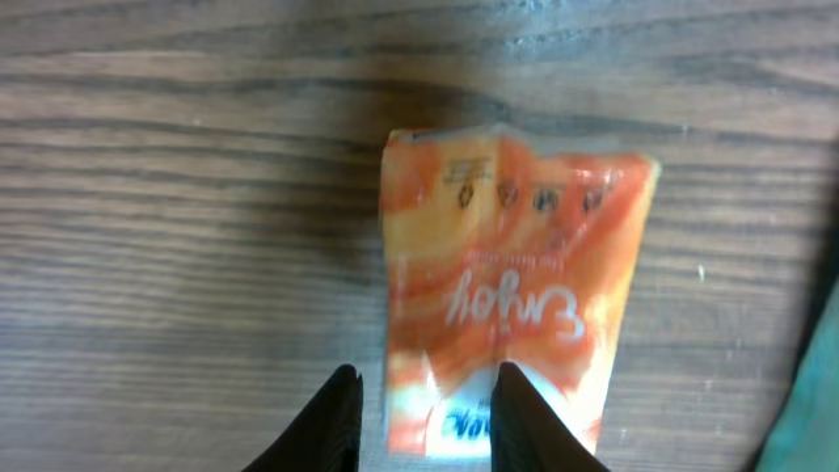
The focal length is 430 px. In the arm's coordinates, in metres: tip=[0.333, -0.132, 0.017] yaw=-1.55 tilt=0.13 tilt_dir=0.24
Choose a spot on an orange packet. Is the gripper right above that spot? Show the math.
Orange packet: pixel (514, 218)
Where the gripper would land: (416, 388)
Gap right in the image ≈ 0.019 m
Gap up in the image ≈ 0.041 m
Image right, in the arm's axes = (cos(yaw), sin(yaw)) = (cos(-1.55), sin(-1.55)) = (0.021, -1.000)
Image up, in the arm's axes = (-sin(yaw), cos(yaw)) = (1.000, 0.021)
Move = gap right × image right + gap up × image up = 0.019 × (0.021, -1.000) + 0.041 × (1.000, 0.021) = (0.041, -0.018) m
Goal = tip + move = (0.333, -0.132) + (0.041, -0.018) = (0.374, -0.150) m
Length of the move = √(0.041² + (-0.018)²) = 0.045 m
Lined up (within 0.02 m)? 0.045 ≥ 0.02, so no
